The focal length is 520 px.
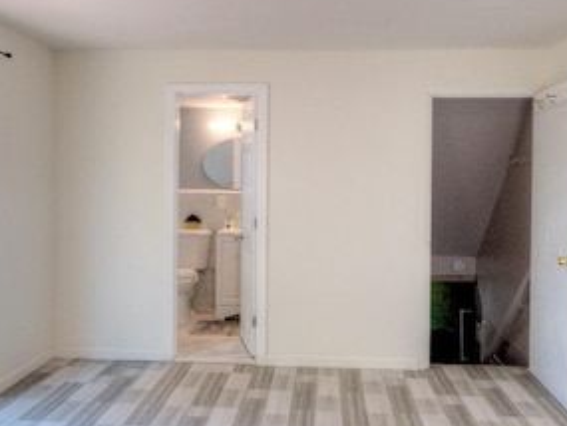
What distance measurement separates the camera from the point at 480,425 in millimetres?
3117

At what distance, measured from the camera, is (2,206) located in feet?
10.9

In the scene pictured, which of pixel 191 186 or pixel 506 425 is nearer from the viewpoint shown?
pixel 506 425

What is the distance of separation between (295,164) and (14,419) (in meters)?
2.40

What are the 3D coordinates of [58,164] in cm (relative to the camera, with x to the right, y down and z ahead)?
(-172, -38, 395)

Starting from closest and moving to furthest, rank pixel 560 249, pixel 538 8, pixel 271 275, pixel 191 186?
pixel 538 8 → pixel 560 249 → pixel 271 275 → pixel 191 186

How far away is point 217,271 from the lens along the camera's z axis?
17.2 feet

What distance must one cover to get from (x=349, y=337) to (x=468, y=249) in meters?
2.43

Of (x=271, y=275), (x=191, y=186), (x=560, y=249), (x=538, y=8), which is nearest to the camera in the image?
(x=538, y=8)

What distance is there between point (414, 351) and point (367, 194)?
3.96 feet

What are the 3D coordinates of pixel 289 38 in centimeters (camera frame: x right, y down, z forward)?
(4, -119, 347)

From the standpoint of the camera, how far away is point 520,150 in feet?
15.3

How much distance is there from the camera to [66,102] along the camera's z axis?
3907mm

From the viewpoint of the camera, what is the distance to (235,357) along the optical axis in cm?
414

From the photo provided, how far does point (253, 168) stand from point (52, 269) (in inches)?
67.5

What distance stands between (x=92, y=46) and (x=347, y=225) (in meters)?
2.31

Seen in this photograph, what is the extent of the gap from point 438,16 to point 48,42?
2.68 meters

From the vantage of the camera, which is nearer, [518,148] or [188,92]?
[188,92]

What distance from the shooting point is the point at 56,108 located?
3.91m

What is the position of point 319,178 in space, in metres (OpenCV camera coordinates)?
(0.26, -0.27, 3.92)

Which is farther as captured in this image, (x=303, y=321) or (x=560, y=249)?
(x=303, y=321)

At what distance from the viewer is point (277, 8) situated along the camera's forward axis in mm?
2833

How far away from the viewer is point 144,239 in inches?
156
